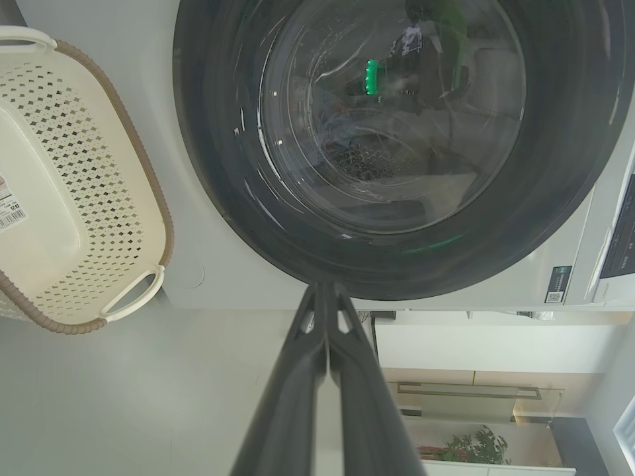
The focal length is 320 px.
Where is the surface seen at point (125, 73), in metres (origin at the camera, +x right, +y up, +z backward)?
(-0.220, 0.189, -0.373)

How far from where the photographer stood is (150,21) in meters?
0.340

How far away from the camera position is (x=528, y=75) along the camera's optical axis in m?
0.312

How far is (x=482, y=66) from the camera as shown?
1.093 ft

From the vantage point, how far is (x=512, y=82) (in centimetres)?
32.5

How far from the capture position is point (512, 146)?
0.353 meters

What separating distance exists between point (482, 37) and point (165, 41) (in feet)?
1.068

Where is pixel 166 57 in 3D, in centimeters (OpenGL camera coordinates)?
(-16.4, 19.7, -35.7)

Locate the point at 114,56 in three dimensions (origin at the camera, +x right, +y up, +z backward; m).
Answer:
(-0.227, 0.204, -0.363)

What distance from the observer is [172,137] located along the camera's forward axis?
40.4 cm

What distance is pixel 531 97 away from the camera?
31.8cm

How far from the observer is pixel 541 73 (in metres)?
0.301

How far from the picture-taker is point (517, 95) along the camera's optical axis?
1.077 ft

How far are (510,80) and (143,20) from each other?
0.383m
